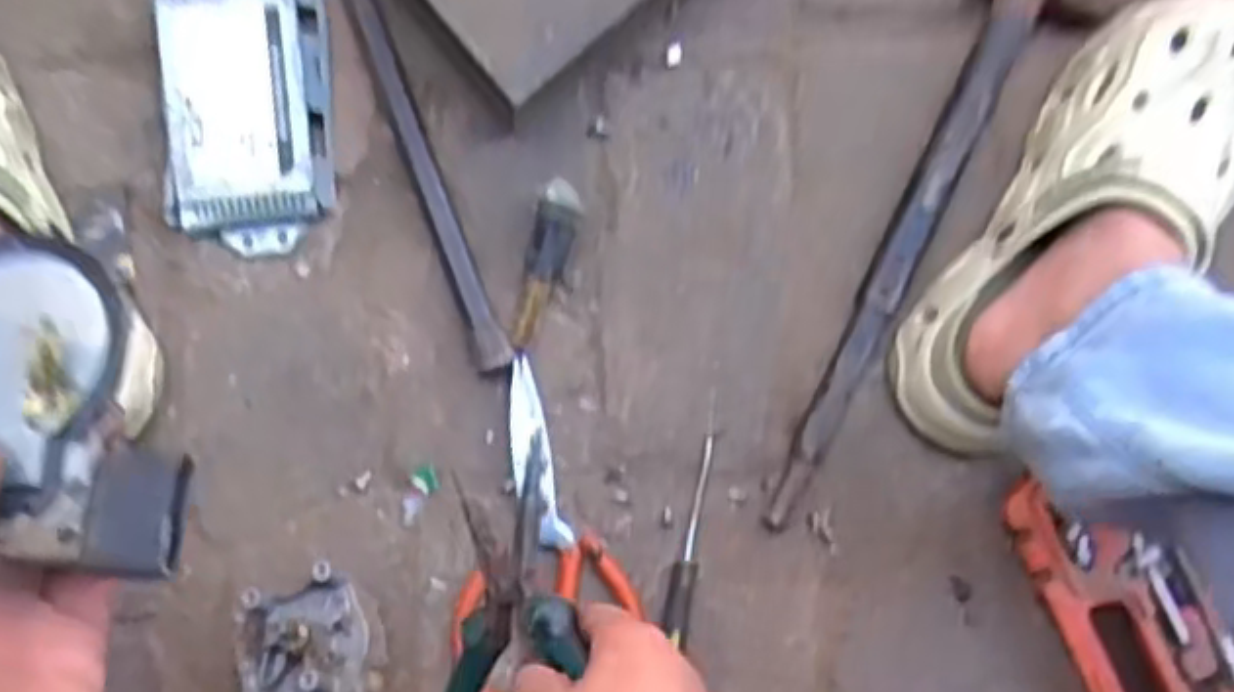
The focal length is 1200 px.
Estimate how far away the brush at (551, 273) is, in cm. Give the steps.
Edges: (561, 177), (524, 350)
True size parallel to the image plane: about 9.9 cm
Apparent size = sqrt((561 - 524)^2 + (350 - 177)^2) = 177 px
Distance = focal length * true size / apparent size = 1200 * 9.9 / 177 = 67.1 cm
